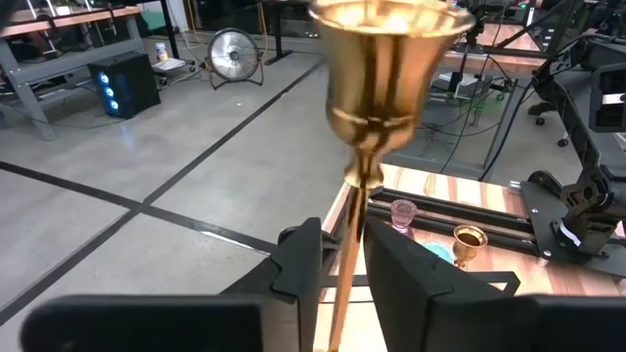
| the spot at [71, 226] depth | 5.5 ft |
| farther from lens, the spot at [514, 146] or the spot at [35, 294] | the spot at [514, 146] |
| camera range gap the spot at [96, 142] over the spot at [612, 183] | 6.7 ft |
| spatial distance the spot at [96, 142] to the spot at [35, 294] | 4.8 ft |
